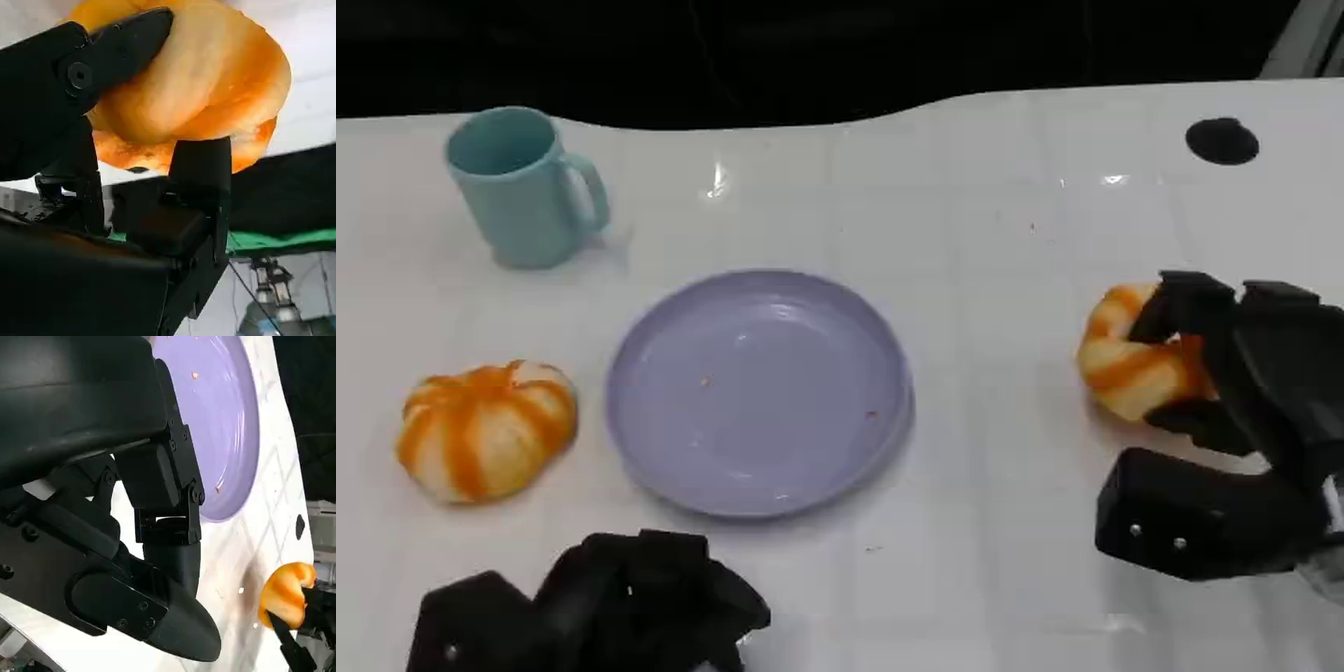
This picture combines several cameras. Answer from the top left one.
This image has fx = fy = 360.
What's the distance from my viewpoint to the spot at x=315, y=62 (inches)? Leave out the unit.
9.7
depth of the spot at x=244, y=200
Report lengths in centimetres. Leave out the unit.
79.3
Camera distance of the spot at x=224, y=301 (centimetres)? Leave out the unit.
176.3
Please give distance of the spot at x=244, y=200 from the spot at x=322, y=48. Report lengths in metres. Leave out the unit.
0.587
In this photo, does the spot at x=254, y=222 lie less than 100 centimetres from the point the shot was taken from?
Yes
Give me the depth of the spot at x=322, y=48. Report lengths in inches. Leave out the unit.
9.0
